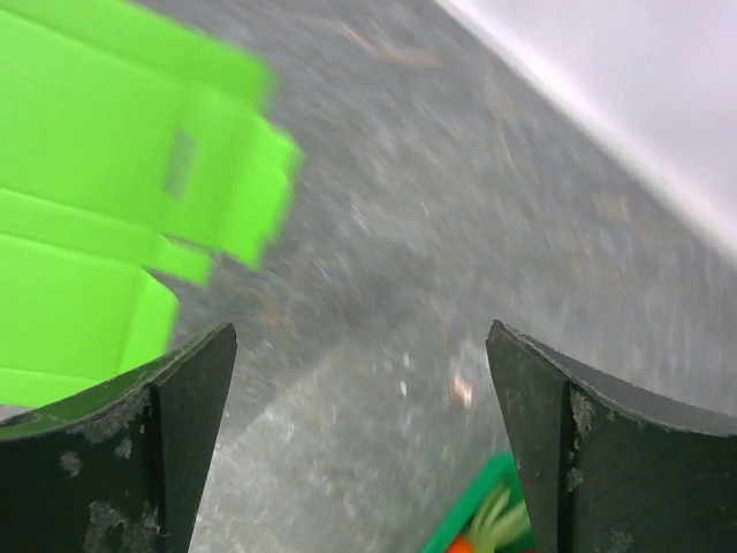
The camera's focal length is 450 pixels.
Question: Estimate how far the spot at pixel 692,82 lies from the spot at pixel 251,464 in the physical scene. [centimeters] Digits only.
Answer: 53.6

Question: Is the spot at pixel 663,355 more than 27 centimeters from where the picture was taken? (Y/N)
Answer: Y

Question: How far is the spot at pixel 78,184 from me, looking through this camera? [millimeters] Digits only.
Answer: 214

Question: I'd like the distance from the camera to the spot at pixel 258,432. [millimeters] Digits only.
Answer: 386

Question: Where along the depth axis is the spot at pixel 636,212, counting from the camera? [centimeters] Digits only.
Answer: 47.0

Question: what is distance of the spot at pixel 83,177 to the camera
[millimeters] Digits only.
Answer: 213

